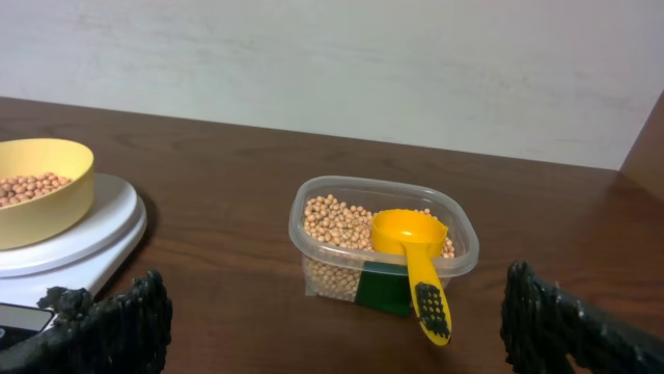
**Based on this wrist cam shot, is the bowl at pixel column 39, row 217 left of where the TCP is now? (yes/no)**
yes

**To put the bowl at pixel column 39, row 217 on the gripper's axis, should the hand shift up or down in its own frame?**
down

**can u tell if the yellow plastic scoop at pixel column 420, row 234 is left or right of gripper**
right

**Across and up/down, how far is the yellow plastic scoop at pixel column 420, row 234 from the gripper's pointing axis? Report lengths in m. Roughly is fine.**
right by 0.08 m / down by 0.09 m

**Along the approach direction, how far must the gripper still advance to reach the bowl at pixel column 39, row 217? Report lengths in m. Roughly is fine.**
~0.14 m

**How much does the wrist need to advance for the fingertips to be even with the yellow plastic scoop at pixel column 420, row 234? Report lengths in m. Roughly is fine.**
~0.18 m

